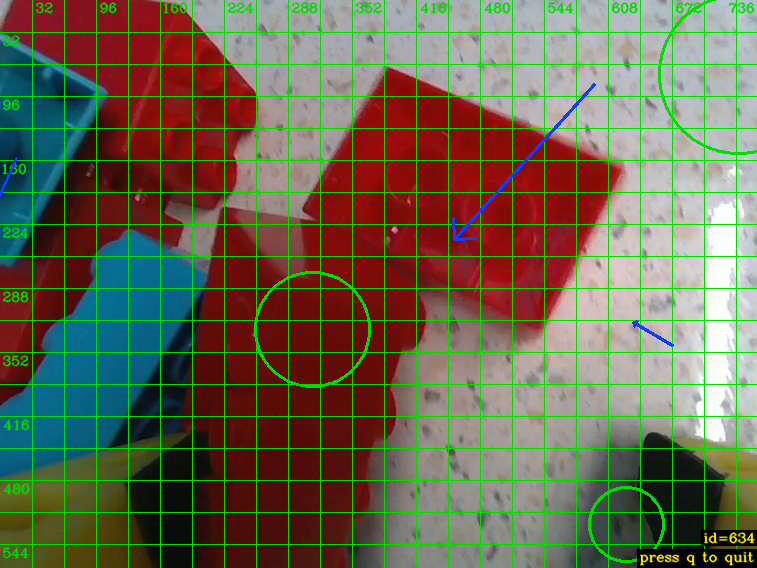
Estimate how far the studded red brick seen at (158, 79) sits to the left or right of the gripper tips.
5.1 cm to the left, more or less.
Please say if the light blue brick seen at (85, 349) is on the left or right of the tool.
I'd say left.
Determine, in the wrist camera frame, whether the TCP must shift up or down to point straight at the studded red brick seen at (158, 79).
Nudge it up.
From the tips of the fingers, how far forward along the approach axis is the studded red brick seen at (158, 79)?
About 3.3 cm.
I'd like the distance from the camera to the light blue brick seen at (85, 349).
The light blue brick seen at (85, 349) sits about 8.5 cm away.
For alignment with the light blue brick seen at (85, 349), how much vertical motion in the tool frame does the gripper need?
2.3 cm up.
